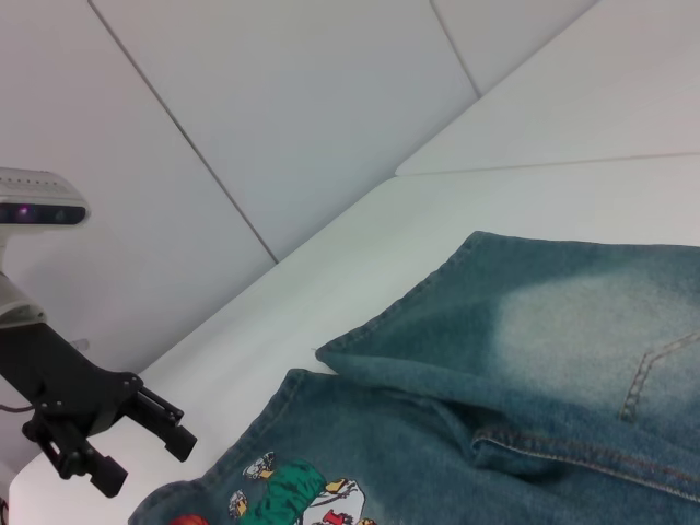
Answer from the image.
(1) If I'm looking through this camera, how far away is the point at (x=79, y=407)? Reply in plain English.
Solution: It's 17.5 in away.
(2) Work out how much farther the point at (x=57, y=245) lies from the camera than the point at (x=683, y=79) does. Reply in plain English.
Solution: Approximately 5.1 in.
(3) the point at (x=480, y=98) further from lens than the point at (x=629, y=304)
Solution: Yep.
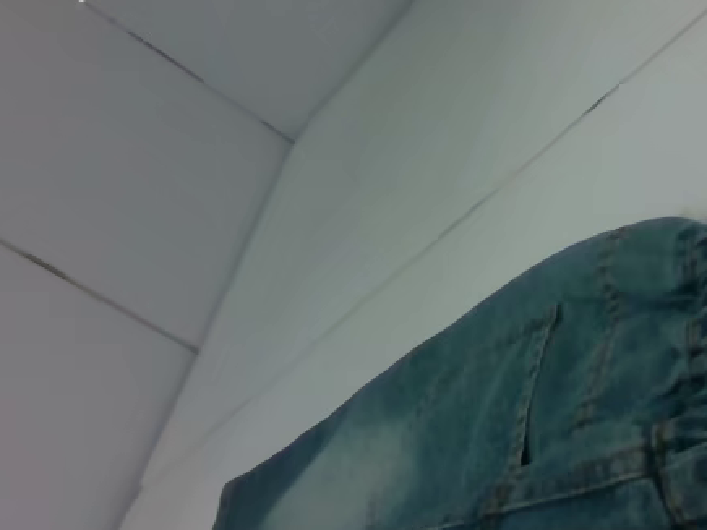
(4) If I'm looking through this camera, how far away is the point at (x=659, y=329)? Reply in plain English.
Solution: It's 14.1 in away.
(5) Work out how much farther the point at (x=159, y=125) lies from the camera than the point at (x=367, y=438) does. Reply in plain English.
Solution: Approximately 29.8 in.
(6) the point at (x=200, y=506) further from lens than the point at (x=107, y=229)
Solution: Nope.
